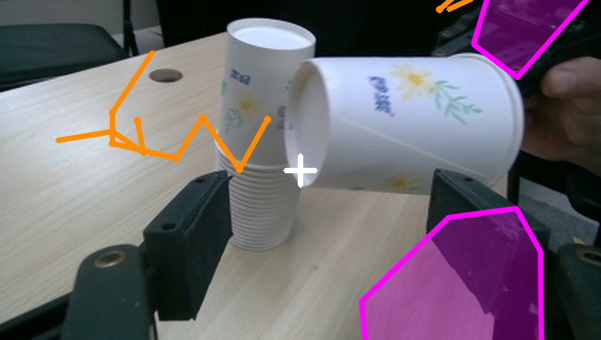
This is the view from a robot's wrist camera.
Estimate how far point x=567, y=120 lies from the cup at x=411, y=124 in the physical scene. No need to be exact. About 144 millimetres.
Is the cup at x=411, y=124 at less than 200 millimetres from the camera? Yes.
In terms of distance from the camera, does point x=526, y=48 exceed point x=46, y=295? No.
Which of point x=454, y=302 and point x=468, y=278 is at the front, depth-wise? Point x=468, y=278.
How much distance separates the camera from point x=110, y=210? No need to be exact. About 285 millimetres.
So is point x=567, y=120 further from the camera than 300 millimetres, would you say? No.
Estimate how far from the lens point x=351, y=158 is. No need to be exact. About 123 millimetres.
